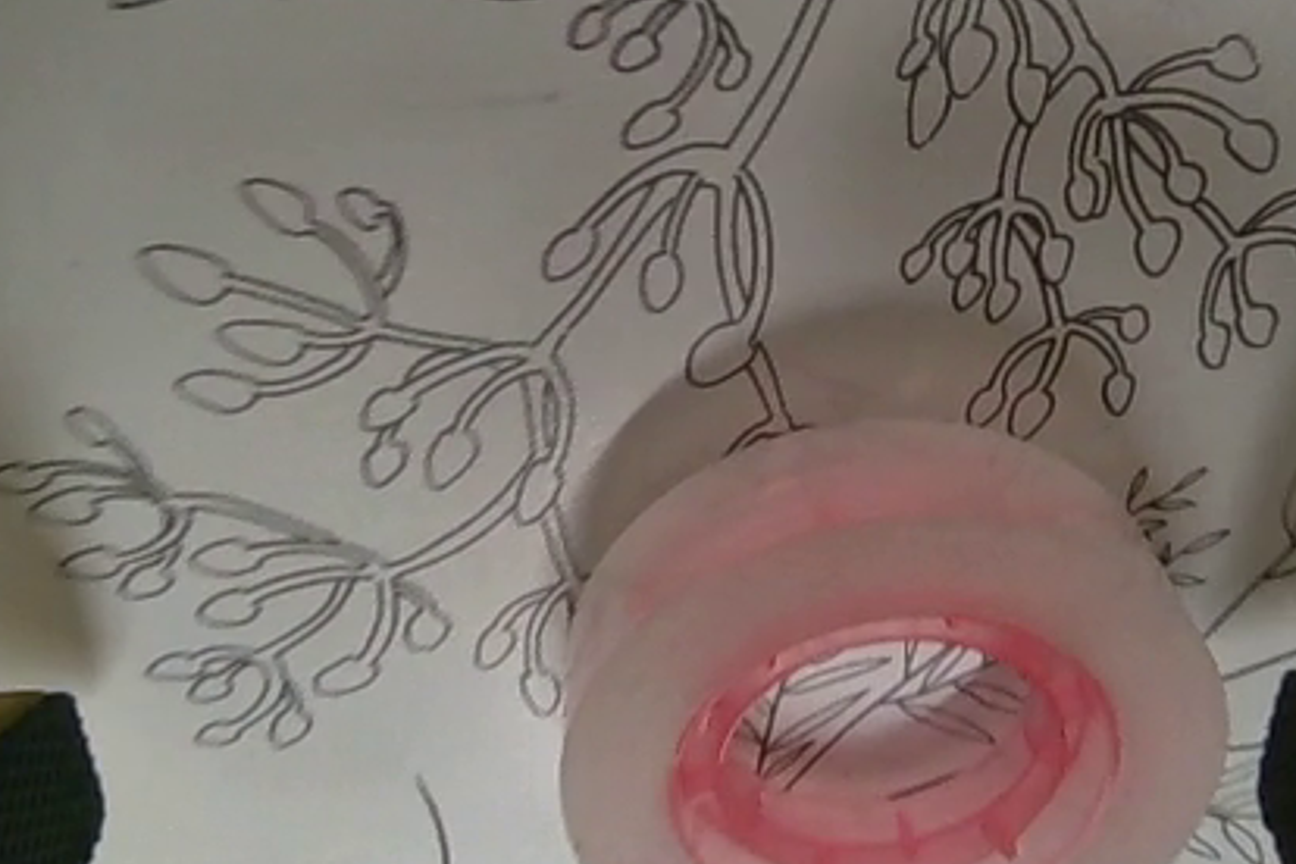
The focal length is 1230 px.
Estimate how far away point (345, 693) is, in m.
0.102
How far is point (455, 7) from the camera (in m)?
0.077
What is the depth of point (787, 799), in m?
0.106
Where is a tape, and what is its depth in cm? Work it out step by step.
Pixel: (909, 533)
Edge pixels: (568, 707), (1225, 707)
Size in the image = 1225 − 568 = 657 px
Actual size ≈ 4.8 cm
Distance from the camera = focal length × actual size ÷ size in the image = 1230 × 4.8 ÷ 657 = 9.0 cm
